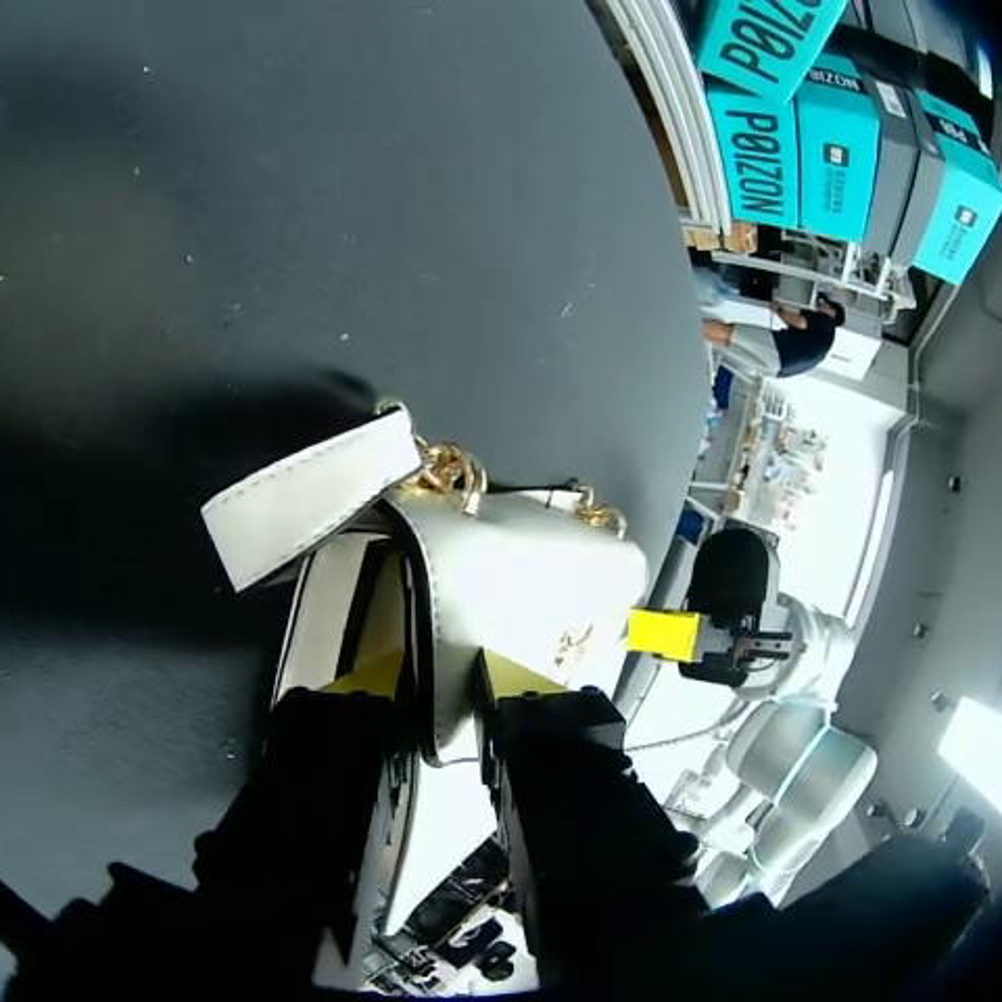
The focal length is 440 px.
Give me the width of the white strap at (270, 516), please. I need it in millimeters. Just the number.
18
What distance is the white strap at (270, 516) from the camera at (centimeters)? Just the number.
8.5
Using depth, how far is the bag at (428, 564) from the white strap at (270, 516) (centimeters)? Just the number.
3.7
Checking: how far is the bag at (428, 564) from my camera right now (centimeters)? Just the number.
10.0
